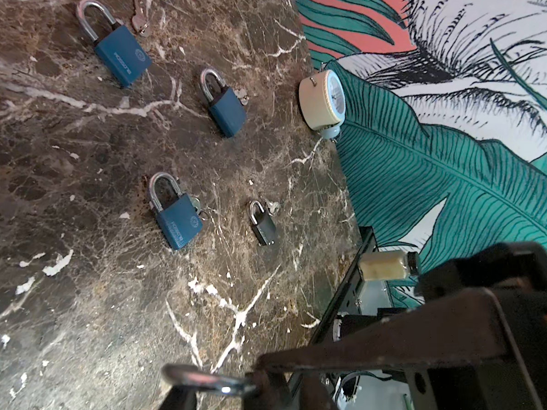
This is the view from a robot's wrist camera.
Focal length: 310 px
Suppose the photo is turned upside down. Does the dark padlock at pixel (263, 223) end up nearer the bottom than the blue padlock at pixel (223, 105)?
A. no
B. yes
A
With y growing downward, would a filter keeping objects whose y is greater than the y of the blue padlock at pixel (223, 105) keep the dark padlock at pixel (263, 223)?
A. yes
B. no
A
